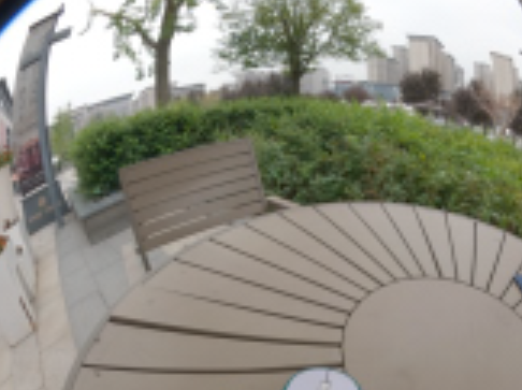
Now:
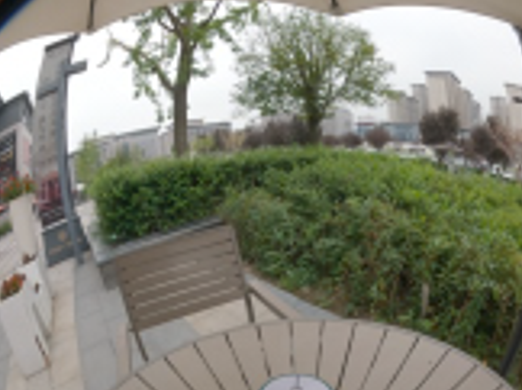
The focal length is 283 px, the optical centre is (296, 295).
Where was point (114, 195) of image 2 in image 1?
[98, 146]
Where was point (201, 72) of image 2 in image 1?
[185, 28]
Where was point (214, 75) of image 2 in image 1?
[197, 31]
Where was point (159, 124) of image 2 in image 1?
[136, 85]
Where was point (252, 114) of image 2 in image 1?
[234, 68]
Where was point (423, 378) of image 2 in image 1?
[496, 251]
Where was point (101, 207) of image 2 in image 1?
[84, 161]
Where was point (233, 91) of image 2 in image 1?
[215, 47]
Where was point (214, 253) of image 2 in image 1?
[229, 165]
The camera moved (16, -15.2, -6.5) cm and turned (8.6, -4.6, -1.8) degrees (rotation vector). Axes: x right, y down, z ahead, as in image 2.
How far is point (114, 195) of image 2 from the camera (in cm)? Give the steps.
Same point in image 1: (98, 146)
Lens distortion: too large to triangulate
Depth by eye ~ 237.9 cm
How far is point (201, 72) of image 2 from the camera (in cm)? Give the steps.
Same point in image 1: (185, 28)
Lens distortion: too large to triangulate
Depth by eye ~ 348.4 cm
